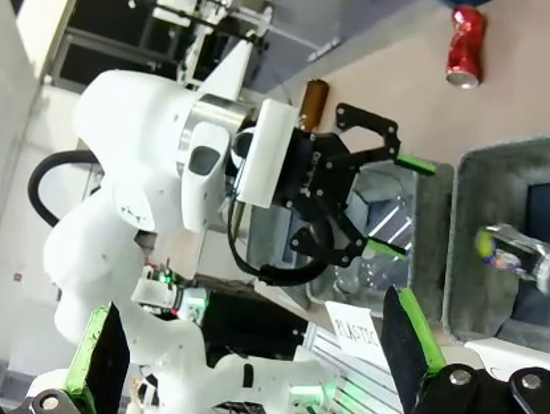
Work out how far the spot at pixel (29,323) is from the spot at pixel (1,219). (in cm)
Around 133 centimeters, point to point.
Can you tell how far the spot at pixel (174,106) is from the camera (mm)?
418 millimeters.
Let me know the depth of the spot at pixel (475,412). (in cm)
Roughly 10 centimeters.
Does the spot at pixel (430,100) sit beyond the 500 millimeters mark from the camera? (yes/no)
yes
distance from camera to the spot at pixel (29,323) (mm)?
Depth: 5297 millimeters.
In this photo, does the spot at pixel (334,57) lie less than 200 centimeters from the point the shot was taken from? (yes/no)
no
